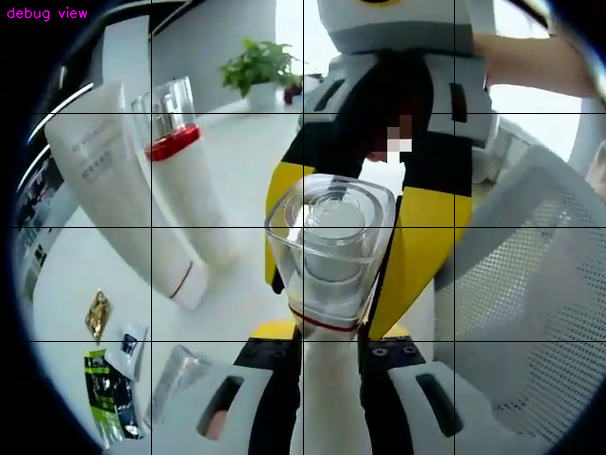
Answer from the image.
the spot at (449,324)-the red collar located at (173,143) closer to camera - the red collar located at (173,143)
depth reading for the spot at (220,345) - 0.125 metres
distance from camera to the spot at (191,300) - 0.139 metres
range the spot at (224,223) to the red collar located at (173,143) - 0.084 metres
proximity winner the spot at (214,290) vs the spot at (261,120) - the spot at (214,290)
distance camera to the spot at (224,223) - 0.159 metres
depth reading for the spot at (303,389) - 0.106 metres
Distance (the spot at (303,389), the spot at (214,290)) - 0.114 metres
